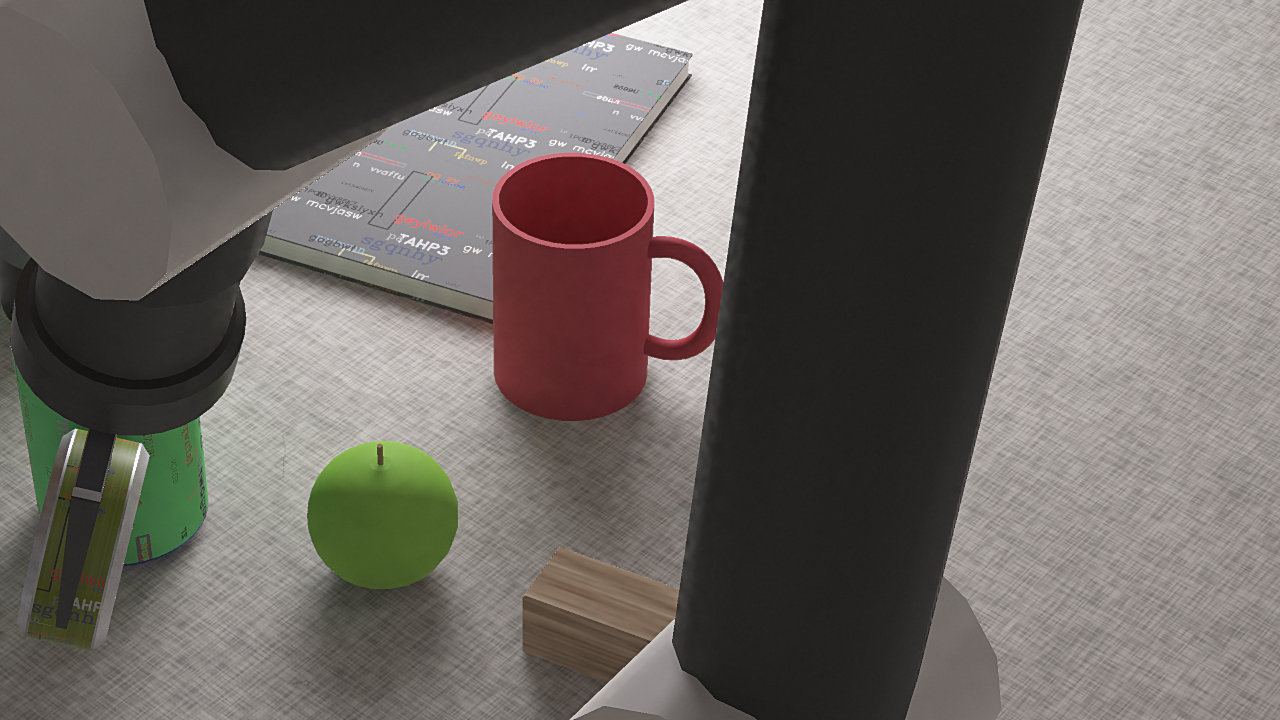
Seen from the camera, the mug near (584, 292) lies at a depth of 113.7 cm.
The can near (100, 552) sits 97.4 cm from the camera.
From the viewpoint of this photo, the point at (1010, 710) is 105.4 cm away.
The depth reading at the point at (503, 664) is 106.5 cm.
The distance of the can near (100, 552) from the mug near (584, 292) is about 26.6 cm.
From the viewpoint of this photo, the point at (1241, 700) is 106.2 cm away.
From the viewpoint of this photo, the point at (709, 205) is 132.0 cm away.
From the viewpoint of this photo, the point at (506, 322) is 116.7 cm away.
